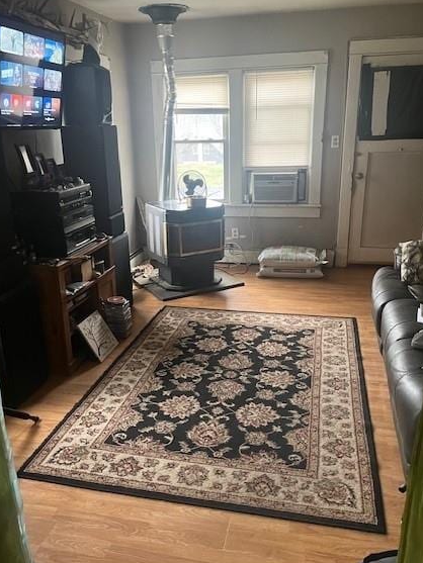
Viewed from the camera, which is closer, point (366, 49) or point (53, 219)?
point (53, 219)

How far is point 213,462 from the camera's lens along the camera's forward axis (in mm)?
2130

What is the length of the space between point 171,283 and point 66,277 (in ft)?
4.64

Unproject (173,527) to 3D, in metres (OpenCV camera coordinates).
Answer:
(-0.14, 0.90, 1.80)

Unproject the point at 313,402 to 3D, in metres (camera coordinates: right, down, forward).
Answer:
(0.53, 0.63, 2.57)

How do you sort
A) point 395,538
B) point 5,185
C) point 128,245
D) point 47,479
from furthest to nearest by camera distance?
point 128,245 → point 5,185 → point 47,479 → point 395,538

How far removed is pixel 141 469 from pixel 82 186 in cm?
178

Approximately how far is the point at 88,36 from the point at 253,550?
3.68 meters

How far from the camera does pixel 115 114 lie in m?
4.48

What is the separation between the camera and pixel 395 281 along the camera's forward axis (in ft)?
9.92

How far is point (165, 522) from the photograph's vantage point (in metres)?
1.82

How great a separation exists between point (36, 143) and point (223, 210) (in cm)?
164

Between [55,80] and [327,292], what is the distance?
8.69ft

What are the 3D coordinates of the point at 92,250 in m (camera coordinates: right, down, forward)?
(-0.77, -0.20, 3.16)

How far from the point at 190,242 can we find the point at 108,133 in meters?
1.15

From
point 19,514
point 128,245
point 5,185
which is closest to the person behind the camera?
point 19,514

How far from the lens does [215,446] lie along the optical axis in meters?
2.24

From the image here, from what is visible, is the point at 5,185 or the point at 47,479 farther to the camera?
the point at 5,185

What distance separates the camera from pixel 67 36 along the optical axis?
348 centimetres

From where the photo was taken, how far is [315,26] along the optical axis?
4306mm

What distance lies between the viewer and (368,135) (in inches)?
176

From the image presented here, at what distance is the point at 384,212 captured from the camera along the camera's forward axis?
467 cm

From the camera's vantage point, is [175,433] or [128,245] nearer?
[175,433]
